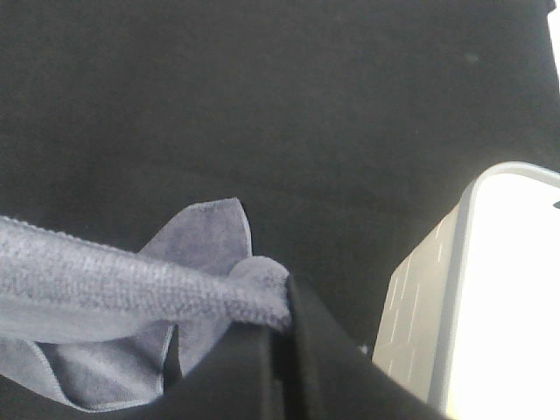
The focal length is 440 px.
What's the camera's distance to point <489, 29>?
A: 75.7 centimeters B: 151.8 centimeters C: 37.8 centimeters
A: 75.7 centimeters
Is point <13, 202> nearer than 30 centimeters to the camera or not?
A: No B: Yes
A: No
Point <325, 171> is how far from the camera?
A: 130.3 centimeters B: 57.6 centimeters C: 86.6 centimeters
B: 57.6 centimeters
What depth would a depth sensor at the camera report for point <10, 15>?
A: 92.5 centimeters B: 62.2 centimeters
B: 62.2 centimeters
